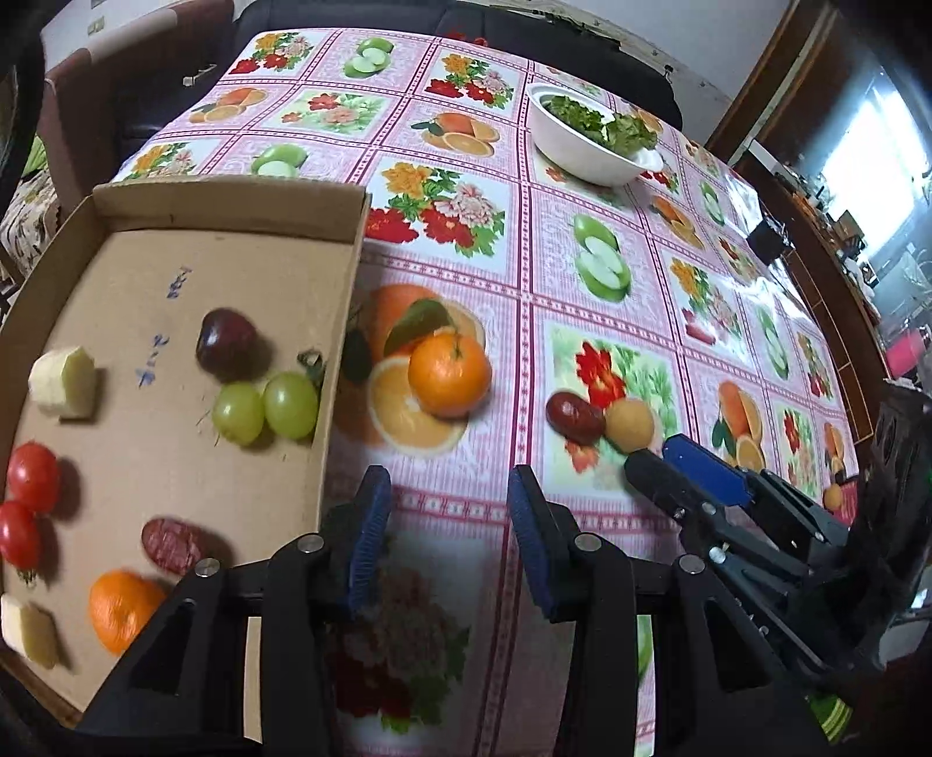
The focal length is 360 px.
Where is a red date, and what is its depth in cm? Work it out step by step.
Location: (574, 418)
Opposite edges: (563, 435), (586, 400)
Apparent span = √((586 - 563)² + (435 - 400)²) = 42 px
Physical span ≈ 1.9 cm
Depth = focal length · physical span / apparent span = 360 · 1.9 / 42 = 16.3 cm
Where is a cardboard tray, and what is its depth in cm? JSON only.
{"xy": [286, 279], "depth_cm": 16.3}
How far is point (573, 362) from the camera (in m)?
0.187
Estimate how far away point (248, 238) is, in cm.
16.9
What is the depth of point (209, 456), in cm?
11.8
